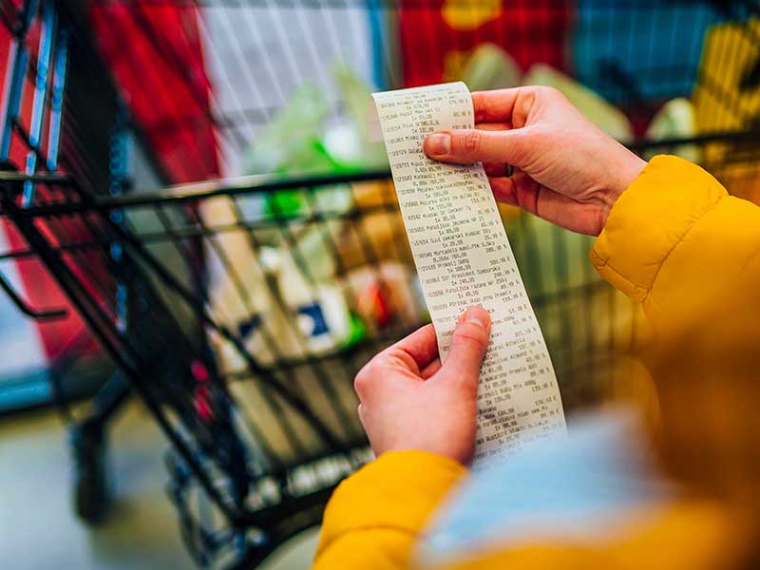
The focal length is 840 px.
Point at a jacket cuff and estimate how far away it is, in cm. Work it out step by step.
Pixel: (390, 495)
Edge pixels: (322, 523), (461, 465)
Size in pixels = sqrt((461 - 322)^2 + (523 - 465)^2) = 151 px
True size ≈ 8.5 cm
Depth = focal length * true size / size in pixels = 840 * 8.5 / 151 = 47.3 cm
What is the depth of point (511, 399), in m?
0.546
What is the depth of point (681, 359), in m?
0.360
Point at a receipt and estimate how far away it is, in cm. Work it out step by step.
Pixel: (469, 268)
Edge pixels: (407, 91), (529, 439)
Size in pixels = sqrt((529 - 407)^2 + (439 - 91)^2) = 369 px
True size ≈ 25.2 cm
Depth = focal length * true size / size in pixels = 840 * 25.2 / 369 = 57.4 cm
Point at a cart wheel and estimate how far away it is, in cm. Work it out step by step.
Pixel: (90, 473)
Edge pixels: (87, 424), (93, 523)
Size in pixels = sqrt((93 - 87)^2 + (523 - 424)^2) = 99 px
True size ≈ 13.5 cm
Depth = focal length * true size / size in pixels = 840 * 13.5 / 99 = 114.5 cm
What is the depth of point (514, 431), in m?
0.543
